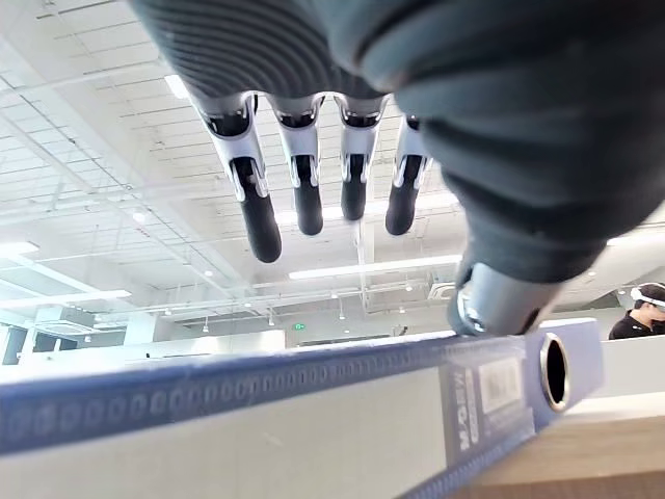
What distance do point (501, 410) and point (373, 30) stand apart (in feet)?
0.320

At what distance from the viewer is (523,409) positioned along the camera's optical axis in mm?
96

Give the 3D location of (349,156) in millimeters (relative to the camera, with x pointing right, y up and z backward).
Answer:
(4, 51, -159)

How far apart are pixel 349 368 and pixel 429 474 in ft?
0.096

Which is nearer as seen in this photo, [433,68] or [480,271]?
[433,68]

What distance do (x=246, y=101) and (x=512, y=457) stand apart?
0.414 ft

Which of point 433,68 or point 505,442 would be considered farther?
point 505,442

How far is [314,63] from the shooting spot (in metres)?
0.071

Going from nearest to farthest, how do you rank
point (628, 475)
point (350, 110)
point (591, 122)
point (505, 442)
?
point (591, 122) → point (628, 475) → point (505, 442) → point (350, 110)

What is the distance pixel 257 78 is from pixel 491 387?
0.338ft

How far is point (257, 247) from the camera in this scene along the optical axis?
0.509 feet

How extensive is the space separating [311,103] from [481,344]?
94mm

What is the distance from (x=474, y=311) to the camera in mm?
90

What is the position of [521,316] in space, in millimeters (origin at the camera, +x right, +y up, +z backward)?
(48, -16, -85)

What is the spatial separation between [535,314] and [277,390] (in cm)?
7.0

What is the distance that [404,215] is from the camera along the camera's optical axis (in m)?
0.180

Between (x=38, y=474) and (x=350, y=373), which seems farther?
(x=350, y=373)

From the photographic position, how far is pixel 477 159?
0.154ft

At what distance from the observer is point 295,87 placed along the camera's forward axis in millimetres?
77

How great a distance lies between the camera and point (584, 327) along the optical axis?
0.158 metres

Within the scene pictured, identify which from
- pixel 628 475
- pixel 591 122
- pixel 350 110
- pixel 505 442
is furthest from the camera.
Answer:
pixel 350 110

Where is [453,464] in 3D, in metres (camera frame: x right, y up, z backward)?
(0.026, -0.048, -0.073)

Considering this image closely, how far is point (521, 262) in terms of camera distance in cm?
7.1
